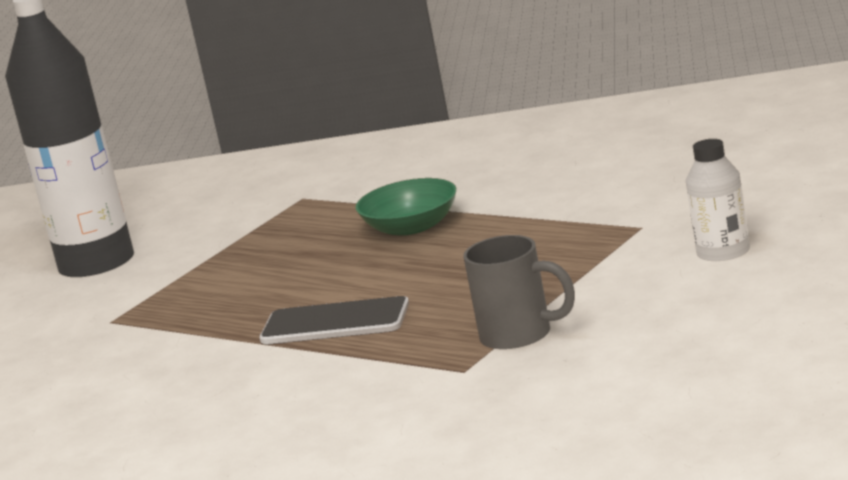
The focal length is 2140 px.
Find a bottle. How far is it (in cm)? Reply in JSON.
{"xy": [66, 147], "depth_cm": 232.1}
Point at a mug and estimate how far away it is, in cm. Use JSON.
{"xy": [512, 291], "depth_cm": 197.8}
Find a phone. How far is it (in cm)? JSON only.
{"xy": [335, 320], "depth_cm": 211.6}
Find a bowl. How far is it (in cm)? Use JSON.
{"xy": [407, 205], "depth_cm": 236.6}
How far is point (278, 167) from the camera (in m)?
2.596
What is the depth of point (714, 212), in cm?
207.8
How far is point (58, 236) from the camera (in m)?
2.368
